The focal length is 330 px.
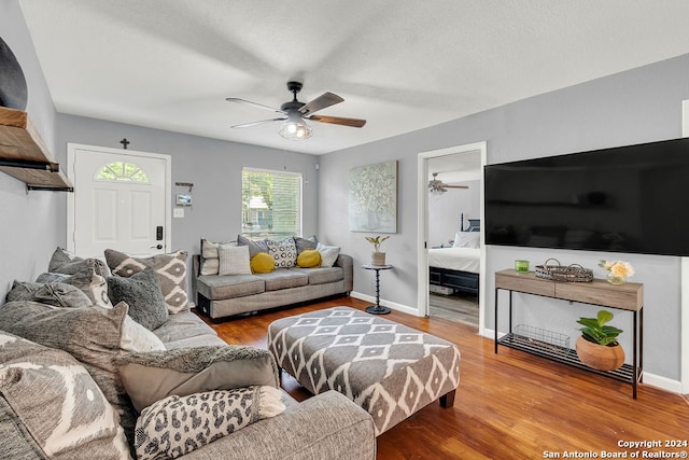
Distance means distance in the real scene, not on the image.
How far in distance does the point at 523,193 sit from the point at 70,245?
4.88 metres

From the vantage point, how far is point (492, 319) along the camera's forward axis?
3.42 m

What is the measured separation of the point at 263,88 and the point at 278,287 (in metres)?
2.49

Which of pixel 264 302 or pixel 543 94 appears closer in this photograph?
pixel 543 94

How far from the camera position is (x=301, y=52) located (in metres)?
2.26

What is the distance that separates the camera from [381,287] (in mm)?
4723

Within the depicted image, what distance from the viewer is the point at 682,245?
7.50 ft

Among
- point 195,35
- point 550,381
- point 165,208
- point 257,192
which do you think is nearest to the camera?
point 195,35

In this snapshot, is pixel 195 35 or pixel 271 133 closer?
pixel 195 35

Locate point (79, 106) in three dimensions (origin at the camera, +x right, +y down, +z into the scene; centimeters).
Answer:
(-273, -127, 335)

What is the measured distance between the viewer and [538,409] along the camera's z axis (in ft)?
7.00

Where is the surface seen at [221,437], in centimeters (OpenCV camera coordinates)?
(-35, 59, 93)

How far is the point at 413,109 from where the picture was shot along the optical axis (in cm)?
341

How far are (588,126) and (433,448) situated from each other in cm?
277

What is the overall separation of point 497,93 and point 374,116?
1.27 m

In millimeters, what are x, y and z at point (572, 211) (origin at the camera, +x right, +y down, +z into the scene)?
(1951, -157, 2793)

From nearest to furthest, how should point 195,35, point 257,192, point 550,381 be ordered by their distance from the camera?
1. point 195,35
2. point 550,381
3. point 257,192

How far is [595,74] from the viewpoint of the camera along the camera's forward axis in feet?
8.54

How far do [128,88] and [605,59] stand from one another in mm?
3848

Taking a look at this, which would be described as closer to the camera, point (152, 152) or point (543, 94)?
point (543, 94)

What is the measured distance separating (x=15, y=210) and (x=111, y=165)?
2489mm

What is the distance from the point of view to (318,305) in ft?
15.4

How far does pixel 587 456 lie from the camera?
173 cm
